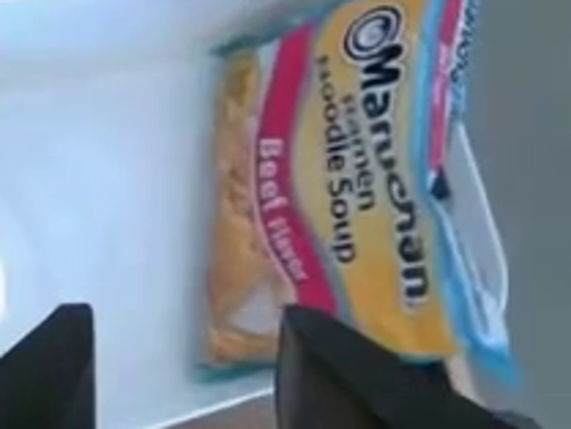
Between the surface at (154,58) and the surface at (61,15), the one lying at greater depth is the surface at (154,58).
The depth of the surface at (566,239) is 1577 mm.
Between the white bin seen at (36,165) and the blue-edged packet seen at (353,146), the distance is 117 mm.
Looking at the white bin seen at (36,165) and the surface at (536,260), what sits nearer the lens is the white bin seen at (36,165).
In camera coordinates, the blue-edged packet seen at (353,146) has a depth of 298 mm.
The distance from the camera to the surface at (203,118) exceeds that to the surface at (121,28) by 61 mm.
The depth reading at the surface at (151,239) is 340 mm.
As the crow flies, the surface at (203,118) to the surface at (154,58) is 34 mm.
